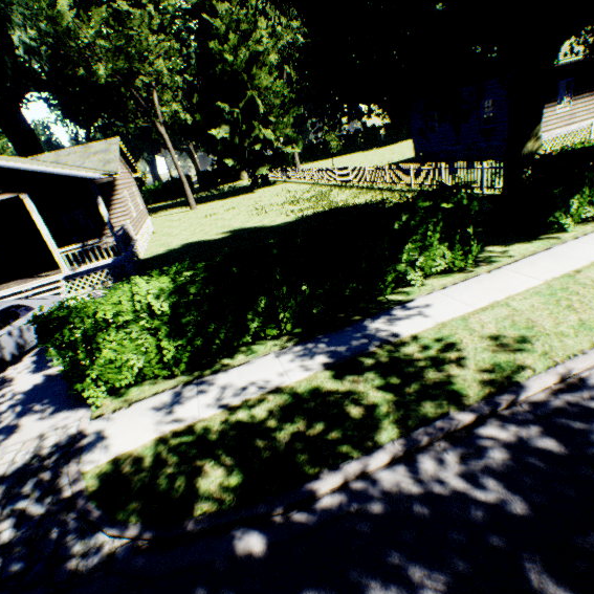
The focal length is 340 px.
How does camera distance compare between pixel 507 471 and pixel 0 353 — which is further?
pixel 0 353

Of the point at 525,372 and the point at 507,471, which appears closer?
the point at 507,471

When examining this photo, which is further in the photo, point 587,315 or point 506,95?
point 506,95

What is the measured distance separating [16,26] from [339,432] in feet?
108

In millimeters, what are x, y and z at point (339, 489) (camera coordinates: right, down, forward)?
(524, 2375, 4090)

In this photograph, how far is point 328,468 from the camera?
4.25 m

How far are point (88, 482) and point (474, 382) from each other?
19.5 feet

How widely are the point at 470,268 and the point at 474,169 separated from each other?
29.0 ft

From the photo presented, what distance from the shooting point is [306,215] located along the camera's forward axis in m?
19.3

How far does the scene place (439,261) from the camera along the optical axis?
8.12 metres

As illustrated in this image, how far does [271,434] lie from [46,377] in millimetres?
6933

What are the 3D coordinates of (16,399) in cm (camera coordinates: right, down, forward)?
(-664, 243, 772)

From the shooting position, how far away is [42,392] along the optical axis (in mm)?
7761

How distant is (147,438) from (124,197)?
18305mm

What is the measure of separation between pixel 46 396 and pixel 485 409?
8878 millimetres

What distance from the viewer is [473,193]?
787 centimetres

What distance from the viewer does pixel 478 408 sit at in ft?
15.2

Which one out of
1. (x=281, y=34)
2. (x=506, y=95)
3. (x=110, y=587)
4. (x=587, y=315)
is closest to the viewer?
(x=110, y=587)

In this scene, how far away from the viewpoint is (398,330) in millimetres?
6730

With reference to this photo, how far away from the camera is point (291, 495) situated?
403 centimetres

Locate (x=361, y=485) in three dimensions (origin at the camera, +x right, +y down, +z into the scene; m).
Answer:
(0.79, 2.31, 4.08)

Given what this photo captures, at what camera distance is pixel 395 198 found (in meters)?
18.0

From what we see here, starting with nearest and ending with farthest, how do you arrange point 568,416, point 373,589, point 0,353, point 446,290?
1. point 373,589
2. point 568,416
3. point 446,290
4. point 0,353
